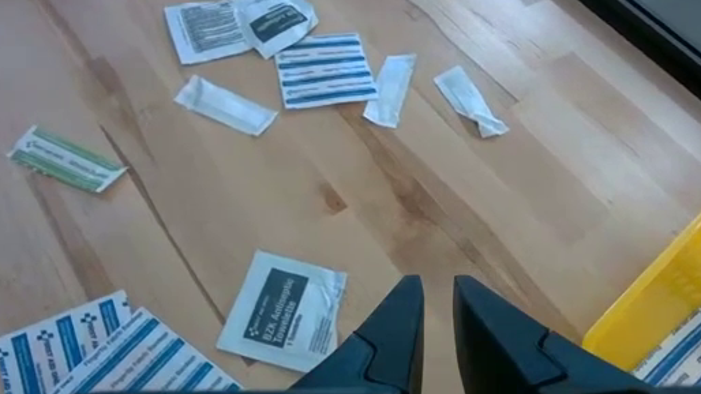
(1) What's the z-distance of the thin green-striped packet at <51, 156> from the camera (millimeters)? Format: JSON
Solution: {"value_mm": 239}
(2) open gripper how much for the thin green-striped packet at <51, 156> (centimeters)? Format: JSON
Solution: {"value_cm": 2.1}
